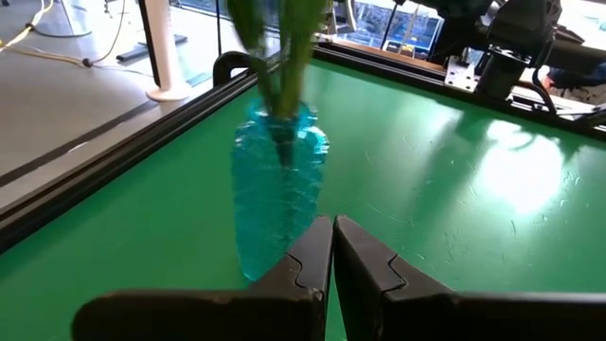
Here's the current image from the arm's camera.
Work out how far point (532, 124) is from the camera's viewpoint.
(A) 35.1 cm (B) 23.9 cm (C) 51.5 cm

C

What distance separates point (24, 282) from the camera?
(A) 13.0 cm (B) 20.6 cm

B

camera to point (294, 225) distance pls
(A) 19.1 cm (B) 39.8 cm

A

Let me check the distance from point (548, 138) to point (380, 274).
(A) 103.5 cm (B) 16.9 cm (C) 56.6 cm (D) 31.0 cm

C

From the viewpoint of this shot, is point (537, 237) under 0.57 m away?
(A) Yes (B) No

A

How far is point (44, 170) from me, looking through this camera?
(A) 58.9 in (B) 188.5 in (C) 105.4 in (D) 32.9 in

A

